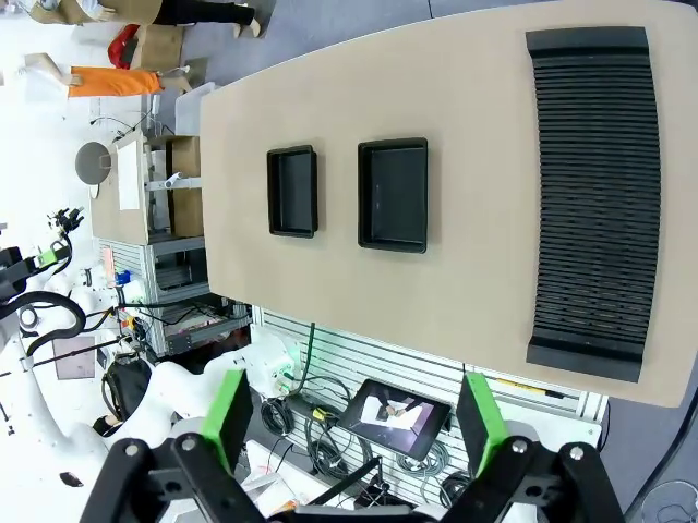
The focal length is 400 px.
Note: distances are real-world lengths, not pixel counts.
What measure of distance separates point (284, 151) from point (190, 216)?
1.59 metres

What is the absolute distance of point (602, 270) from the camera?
462 millimetres

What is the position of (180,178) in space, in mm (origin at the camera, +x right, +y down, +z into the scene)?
(-912, -507, 1949)

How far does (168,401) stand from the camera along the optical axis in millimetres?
912

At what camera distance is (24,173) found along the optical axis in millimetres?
2333

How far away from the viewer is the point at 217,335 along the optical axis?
2.52m

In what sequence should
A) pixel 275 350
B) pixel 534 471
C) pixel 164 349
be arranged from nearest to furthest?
pixel 534 471 → pixel 275 350 → pixel 164 349

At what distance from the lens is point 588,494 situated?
7.0 centimetres

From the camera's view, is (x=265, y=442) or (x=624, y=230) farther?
(x=265, y=442)

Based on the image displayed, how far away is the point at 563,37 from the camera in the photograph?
0.41 metres

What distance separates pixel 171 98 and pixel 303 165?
271.6cm

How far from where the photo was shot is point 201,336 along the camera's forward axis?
2.30 meters

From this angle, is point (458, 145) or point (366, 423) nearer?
point (458, 145)

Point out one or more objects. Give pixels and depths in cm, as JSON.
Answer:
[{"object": "long black slotted rack", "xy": [596, 191], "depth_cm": 45.1}]

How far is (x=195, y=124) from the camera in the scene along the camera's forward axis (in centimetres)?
242.8

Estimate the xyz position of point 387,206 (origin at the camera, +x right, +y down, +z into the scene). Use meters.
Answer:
(0.070, -0.117, 0.695)

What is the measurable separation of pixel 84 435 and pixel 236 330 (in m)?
1.90

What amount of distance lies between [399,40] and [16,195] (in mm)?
3267
